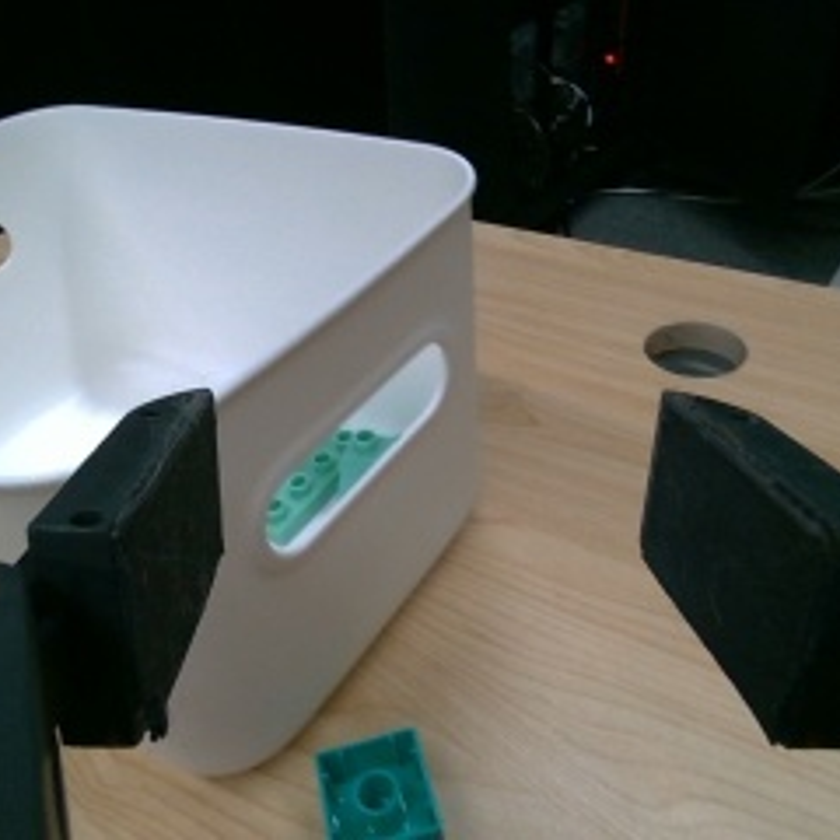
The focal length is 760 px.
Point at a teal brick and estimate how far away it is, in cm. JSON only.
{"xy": [383, 792], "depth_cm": 22.2}
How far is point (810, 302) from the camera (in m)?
0.41
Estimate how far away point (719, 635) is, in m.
0.09
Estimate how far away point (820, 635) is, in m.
0.07
